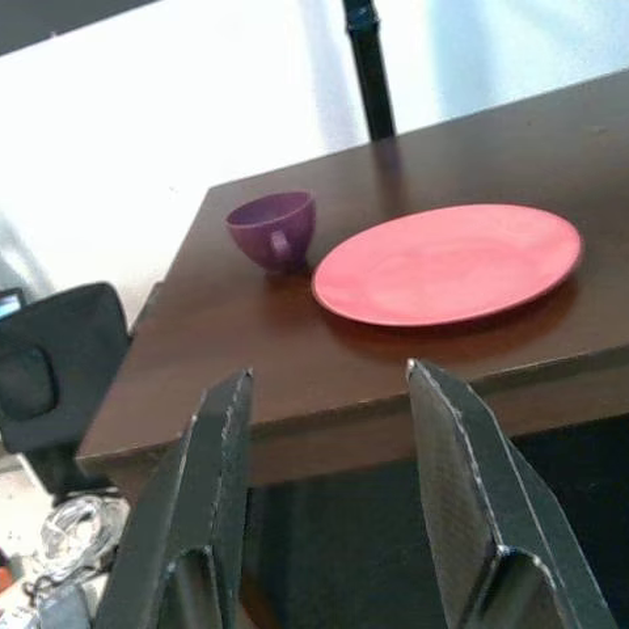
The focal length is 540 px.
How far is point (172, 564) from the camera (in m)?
0.066
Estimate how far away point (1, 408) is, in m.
1.216
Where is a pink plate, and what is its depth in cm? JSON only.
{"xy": [448, 262], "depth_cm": 46.7}
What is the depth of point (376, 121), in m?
1.042
